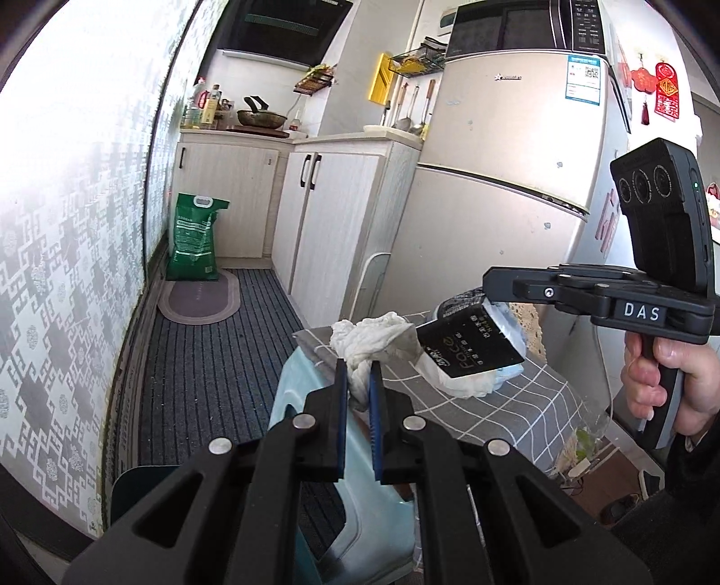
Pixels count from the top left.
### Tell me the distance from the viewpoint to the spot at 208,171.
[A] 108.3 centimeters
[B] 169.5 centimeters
[A]

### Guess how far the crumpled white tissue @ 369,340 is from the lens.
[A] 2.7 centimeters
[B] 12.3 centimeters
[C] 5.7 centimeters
[B]

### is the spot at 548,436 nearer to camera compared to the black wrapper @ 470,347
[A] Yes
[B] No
[B]

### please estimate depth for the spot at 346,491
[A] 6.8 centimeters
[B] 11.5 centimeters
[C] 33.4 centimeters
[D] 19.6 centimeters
[D]

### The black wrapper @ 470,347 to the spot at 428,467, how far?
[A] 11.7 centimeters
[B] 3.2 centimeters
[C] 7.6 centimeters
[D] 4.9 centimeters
[A]

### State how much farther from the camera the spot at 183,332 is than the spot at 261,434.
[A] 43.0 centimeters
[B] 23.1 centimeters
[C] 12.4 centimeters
[B]

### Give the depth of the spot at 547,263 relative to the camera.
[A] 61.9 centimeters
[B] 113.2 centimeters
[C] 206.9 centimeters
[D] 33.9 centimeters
[D]

